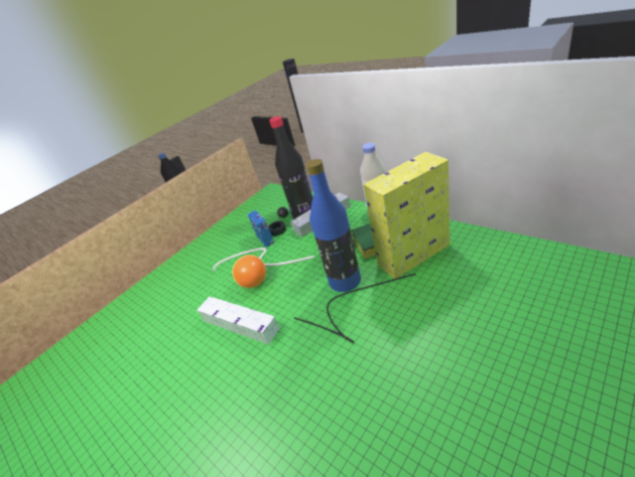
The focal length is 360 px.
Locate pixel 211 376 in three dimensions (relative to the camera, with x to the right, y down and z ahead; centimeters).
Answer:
(-20.8, 27.0, 71.0)

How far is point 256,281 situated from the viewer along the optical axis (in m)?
0.85

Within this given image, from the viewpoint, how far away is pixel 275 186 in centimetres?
128.5

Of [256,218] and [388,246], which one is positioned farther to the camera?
[256,218]

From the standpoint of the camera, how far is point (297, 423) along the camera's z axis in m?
0.60

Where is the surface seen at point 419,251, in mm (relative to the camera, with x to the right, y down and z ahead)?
(224, 30, 797)

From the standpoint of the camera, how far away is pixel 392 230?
0.72 metres

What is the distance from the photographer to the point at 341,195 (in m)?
1.06

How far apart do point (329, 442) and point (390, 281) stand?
0.35 metres

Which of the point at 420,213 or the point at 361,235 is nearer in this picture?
the point at 420,213

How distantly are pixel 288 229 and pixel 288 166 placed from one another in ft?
0.63

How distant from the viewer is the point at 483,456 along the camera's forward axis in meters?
0.50

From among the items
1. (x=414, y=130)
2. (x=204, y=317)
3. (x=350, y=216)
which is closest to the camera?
(x=204, y=317)

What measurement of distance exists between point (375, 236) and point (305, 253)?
23.2 cm

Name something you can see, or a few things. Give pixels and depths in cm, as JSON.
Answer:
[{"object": "sponge", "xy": [364, 240], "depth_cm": 87.9}, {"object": "box", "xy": [239, 319], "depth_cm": 75.7}]

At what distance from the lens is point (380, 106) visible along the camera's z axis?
1.13 meters

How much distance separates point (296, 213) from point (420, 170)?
0.43 m

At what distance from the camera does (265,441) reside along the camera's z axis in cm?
58.5
